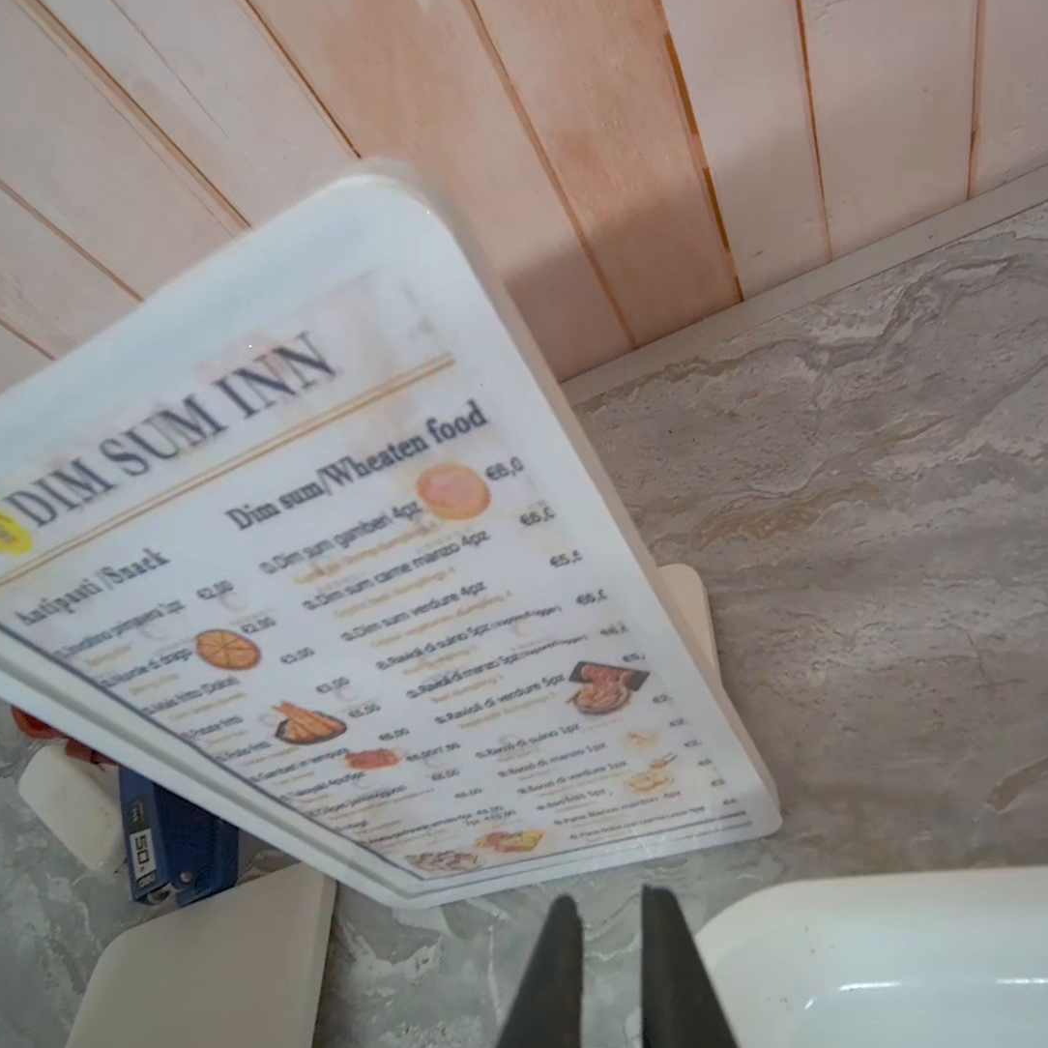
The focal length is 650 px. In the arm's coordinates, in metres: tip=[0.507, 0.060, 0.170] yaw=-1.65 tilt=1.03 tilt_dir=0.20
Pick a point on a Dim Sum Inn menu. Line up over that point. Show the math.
Dim Sum Inn menu: pixel (297, 555)
Going straight down, the gripper lands at: (755, 938)
Error right in the image ≈ -0.073 m
Error up in the image ≈ 0.068 m
Image right, in the arm's axes = (cos(yaw), sin(yaw)) = (cos(-1.65), sin(-1.65)) = (-0.079, -0.997)
Image up, in the arm's axes = (-sin(yaw), cos(yaw)) = (0.997, -0.079)
Move = error right × image right + error up × image up = -0.073 × (-0.079, -0.997) + 0.068 × (0.997, -0.079) = (0.074, 0.067) m
Goal = tip + move = (0.507, 0.060) + (0.074, 0.067) = (0.581, 0.127) m
Distance to move = √(0.074² + 0.067²) = 0.100 m
Lined up to begin with (within 0.02 m)? 0.100 ≥ 0.02, so no
